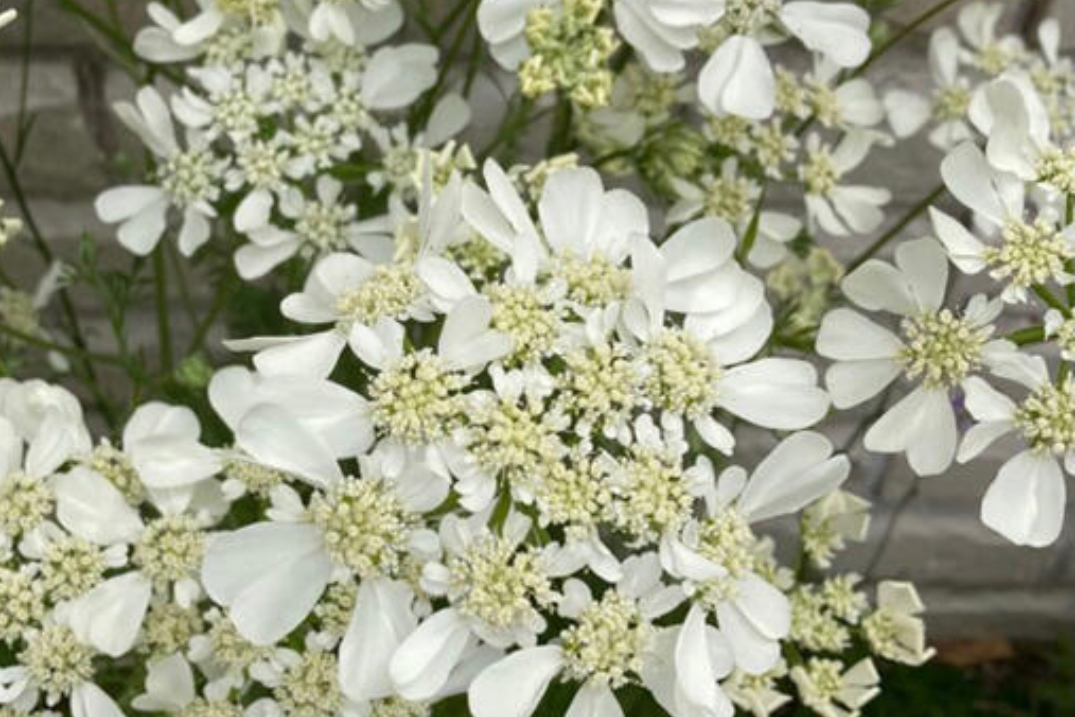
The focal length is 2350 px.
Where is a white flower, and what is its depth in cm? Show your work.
Position in the image: (910, 353)
Edges: (902, 245), (921, 474)
Size in the image = √((921 - 902)² + (474 - 245)²) = 230 px
Physical size ≈ 3.7 cm
Depth = focal length × physical size / size in the image = 2350 × 3.7 / 230 = 37.8 cm
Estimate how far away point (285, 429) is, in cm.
34.1
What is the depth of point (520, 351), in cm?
34.8
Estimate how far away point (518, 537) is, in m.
0.35
